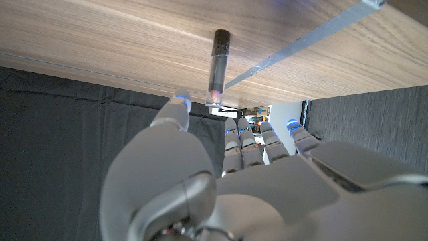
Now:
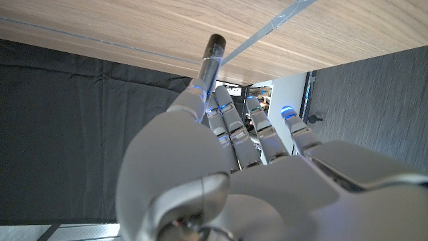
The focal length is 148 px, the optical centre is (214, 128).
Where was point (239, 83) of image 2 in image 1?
[235, 107]
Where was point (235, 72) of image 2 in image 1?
[229, 99]
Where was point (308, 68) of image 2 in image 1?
[295, 99]
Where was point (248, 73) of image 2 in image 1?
[241, 101]
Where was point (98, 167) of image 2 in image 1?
[95, 188]
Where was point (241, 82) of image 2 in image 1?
[237, 106]
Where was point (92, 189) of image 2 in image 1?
[87, 210]
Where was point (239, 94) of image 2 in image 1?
[235, 116]
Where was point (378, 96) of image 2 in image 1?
[374, 117]
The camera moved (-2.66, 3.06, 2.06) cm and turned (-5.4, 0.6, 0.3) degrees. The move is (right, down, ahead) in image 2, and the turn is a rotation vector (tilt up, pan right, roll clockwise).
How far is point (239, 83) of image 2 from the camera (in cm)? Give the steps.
Match in image 1: (235, 107)
Lens distortion: small
Corrected for the turn = (235, 107) rotated by (5.4, -0.6, -0.3) degrees = (234, 92)
Disparity in y = 92 − 83 = 9 px, too small to triangulate
Depth ≈ 70.0 cm
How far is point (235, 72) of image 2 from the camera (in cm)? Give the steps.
Match in image 1: (229, 99)
Lens distortion: small, but non-square pixels can throw off triangulation
Depth ≈ 53.3 cm
